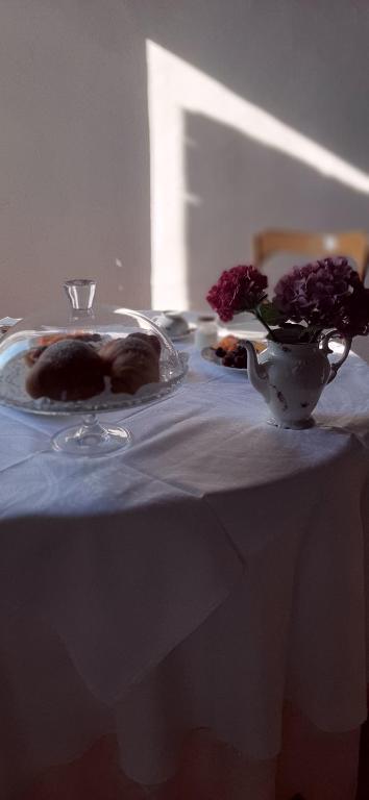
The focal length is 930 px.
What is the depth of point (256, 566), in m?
1.460
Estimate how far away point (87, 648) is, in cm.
142.2
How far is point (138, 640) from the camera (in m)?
1.425
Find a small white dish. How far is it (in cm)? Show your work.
Pixel: (218, 360)
Opposite edges: (201, 350), (246, 374)
Apparent size = √((246 − 201)² + (374 − 350)²) = 51 px
Physical size ≈ 11.2 cm
Distance = focal length × physical size / apparent size = 930 × 11.2 / 51 = 204.2 cm
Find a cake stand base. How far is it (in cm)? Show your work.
Pixel: (92, 438)
Opposite edges: (52, 440), (130, 435)
Apparent size = √((130 − 52)² + (440 − 435)²) = 78 px
Physical size ≈ 13.7 cm
Distance = focal length × physical size / apparent size = 930 × 13.7 / 78 = 163.3 cm
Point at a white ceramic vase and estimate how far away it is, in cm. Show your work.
Pixel: (293, 378)
Opposite edges: (268, 403), (350, 340)
Apparent size = √((350 − 268)² + (403 − 340)²) = 103 px
Physical size ≈ 18.0 cm
Distance = focal length × physical size / apparent size = 930 × 18.0 / 103 = 162.5 cm
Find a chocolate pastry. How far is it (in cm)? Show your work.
Pixel: (67, 372)
Opposite edges: (26, 380), (103, 366)
Apparent size = √((103 − 26)² + (380 − 366)²) = 78 px
Physical size ≈ 12.3 cm
Distance = focal length × physical size / apparent size = 930 × 12.3 / 78 = 146.7 cm
